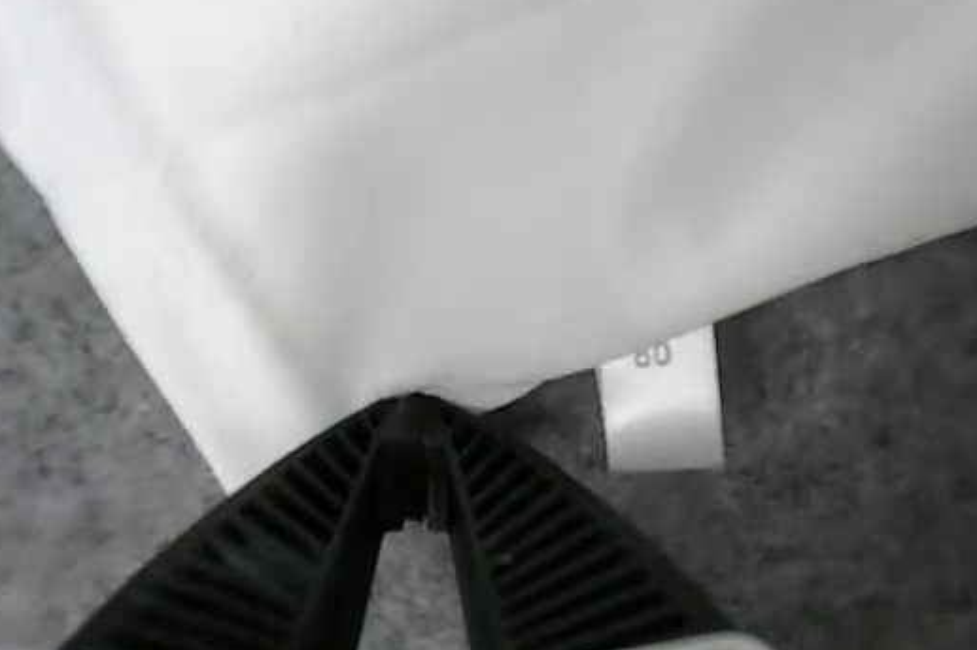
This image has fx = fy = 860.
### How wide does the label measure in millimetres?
approximately 16 millimetres

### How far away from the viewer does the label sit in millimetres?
approximately 119 millimetres

